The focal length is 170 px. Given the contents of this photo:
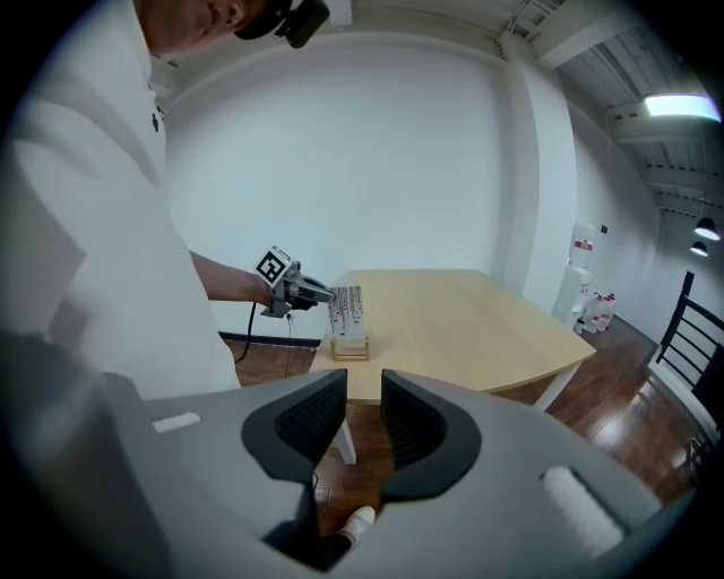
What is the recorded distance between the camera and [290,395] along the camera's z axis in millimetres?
69

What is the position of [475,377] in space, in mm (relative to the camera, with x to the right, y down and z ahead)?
(283, 226, 356)

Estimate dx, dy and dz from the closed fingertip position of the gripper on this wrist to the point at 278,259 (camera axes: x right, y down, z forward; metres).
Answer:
(-0.174, -0.113, 0.237)

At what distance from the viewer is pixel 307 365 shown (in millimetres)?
1287

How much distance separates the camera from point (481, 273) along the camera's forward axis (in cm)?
110.8

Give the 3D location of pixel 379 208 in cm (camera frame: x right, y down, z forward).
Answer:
(10.3, -50.2, 102.8)

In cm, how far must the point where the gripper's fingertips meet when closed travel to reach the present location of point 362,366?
35.4

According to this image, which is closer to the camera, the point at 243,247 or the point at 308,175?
the point at 308,175

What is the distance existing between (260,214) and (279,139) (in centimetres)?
53.3

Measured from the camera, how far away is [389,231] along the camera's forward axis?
1077mm

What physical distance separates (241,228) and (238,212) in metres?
0.129

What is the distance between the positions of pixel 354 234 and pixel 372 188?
318mm

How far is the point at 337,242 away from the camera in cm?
111.4

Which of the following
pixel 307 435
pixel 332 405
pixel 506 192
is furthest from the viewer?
pixel 506 192

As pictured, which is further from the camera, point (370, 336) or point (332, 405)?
point (370, 336)

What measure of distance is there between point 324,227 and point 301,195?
0.875 ft

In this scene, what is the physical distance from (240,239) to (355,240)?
884mm

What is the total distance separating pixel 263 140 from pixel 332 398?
4.863 ft

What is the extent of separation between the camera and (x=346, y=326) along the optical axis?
422 mm

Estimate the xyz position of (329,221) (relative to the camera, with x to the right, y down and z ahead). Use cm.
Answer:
(-21.9, -43.5, 106.4)

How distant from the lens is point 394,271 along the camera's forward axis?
1.150m

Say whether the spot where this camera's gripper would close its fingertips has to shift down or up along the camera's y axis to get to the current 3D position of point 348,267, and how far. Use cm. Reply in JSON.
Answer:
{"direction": "up", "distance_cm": 19.3}

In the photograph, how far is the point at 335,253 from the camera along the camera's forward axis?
1142mm

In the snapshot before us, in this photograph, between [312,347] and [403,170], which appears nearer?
[403,170]

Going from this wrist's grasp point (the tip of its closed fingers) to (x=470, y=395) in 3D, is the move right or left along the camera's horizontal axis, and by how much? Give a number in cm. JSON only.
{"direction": "right", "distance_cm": 5.9}

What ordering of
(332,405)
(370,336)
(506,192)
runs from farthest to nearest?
(506,192)
(370,336)
(332,405)

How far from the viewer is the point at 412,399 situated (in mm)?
74
